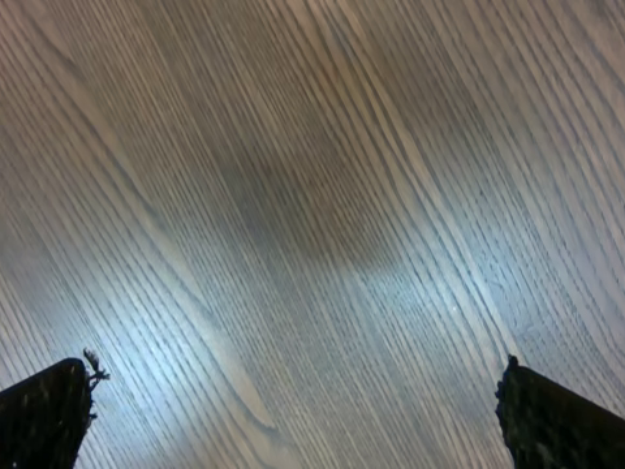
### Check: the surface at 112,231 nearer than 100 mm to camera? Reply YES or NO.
NO

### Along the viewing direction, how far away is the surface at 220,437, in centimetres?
28.7

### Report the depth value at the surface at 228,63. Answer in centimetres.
25.7

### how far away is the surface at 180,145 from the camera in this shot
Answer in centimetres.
26.5

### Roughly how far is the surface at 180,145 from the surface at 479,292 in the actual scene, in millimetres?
208

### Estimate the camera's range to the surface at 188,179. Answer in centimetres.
26.8

